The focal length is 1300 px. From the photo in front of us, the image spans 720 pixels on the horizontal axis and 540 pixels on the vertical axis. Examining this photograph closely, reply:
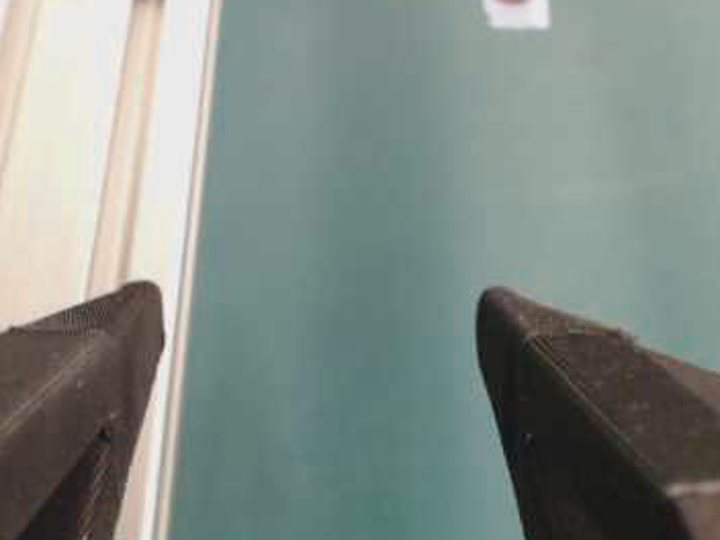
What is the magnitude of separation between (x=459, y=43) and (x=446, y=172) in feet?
0.156

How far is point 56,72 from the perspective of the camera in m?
0.319

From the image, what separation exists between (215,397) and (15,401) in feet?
0.570

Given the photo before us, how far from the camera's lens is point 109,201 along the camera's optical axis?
0.306 m

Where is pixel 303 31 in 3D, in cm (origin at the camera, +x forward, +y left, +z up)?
(36.1, 1.6, 6.6)

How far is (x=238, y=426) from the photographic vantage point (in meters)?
0.287

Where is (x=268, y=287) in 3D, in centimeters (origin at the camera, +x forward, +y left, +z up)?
(30.9, 2.2, -0.4)

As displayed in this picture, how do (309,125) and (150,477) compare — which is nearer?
(150,477)

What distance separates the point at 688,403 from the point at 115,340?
0.062m

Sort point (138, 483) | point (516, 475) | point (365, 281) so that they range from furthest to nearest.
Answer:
point (365, 281) → point (138, 483) → point (516, 475)

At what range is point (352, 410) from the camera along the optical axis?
0.291m

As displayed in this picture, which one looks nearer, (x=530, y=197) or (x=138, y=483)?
(x=138, y=483)

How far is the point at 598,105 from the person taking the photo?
349 millimetres

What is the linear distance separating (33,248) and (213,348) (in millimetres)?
46

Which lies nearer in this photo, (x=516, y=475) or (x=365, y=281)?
(x=516, y=475)

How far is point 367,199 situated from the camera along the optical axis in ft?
1.070

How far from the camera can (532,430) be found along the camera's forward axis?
0.133 meters

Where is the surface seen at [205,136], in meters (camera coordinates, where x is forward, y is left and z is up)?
(0.329, 0.039, 0.034)

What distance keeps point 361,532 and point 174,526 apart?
1.53 inches

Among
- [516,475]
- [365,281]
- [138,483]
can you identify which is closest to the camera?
[516,475]

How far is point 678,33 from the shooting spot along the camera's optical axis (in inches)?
14.45

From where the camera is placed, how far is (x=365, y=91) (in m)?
0.348
